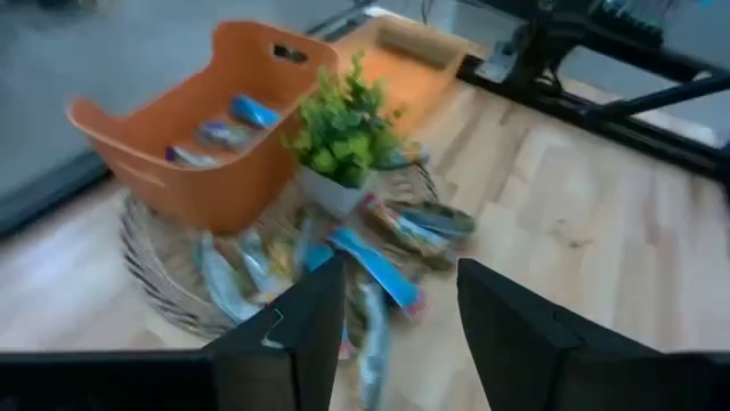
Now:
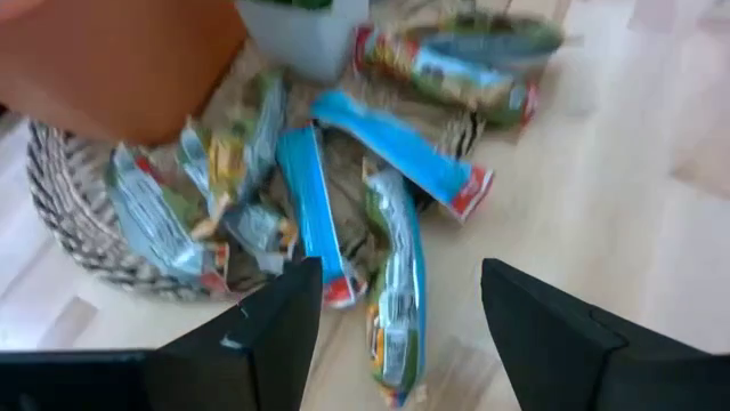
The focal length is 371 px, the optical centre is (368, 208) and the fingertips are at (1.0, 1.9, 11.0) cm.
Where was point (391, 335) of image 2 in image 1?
[367, 379]
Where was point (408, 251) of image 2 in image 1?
[380, 332]
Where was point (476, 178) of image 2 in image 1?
[421, 297]
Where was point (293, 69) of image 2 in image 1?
[321, 207]
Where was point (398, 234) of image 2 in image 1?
[375, 321]
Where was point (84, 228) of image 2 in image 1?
[161, 282]
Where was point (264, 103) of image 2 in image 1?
[303, 227]
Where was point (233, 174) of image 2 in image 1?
[290, 270]
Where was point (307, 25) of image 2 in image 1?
[339, 189]
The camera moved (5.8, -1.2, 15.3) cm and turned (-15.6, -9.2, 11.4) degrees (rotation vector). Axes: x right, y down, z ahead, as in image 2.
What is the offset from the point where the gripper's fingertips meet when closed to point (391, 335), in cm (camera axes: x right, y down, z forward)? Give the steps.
Match in image 1: (367, 379)
Lens distortion: small
Corrected for the turn = (367, 379) rotated by (15.6, 9.2, -11.4) degrees = (447, 261)
Shift in y = 261 - 335 = -74 px
Pixels from centre = 261 - 208 = 53 px
Depth = (focal length * move down - pixels from centre * move ahead) / shift = (371 * (-1.2) - 53 * 15.3) / (-74) = (-445.2 - 810.9) / (-74) = -1256.1 / (-74) = 17.0 cm
Right of the camera = (x - centre x) * depth / focal length = (391 - 368) * 17.0 / 371 = 1.1 cm
Down from the camera = (y - centre y) * depth / focal length = (335 - 208) * 17.0 / 371 = 5.8 cm
From the fingertips = (right, down, depth) - fingertips = (1.1, 5.8, 17.0) - (1.0, 1.9, 11.0) = (0.1, 3.9, 6.0) cm
Between the fingers? no
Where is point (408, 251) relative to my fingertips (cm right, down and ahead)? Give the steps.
Match in image 1: (380, 332)
Lens distortion: small
Corrected for the turn = (380, 332) rotated by (15.6, 9.2, -11.4) degrees = (452, 218)
Shift in x = 452 - 408 = 44 px
Pixels from centre = 452 - 368 = 84 px
Depth = (focal length * move right - pixels from centre * move ahead) / shift = (371 * 5.8 - 84 * 15.3) / 44 = (2151.8 - 1285.2) / 44 = 866.6 / 44 = 19.7 cm
Right of the camera = (x - centre x) * depth / focal length = (408 - 368) * 19.7 / 371 = 2.1 cm
Down from the camera = (y - centre y) * depth / focal length = (251 - 208) * 19.7 / 371 = 2.3 cm
From the fingertips = (right, down, depth) - fingertips = (2.1, 2.3, 19.7) - (1.0, 1.9, 11.0) = (1.1, 0.4, 8.7) cm
Between the fingers? no
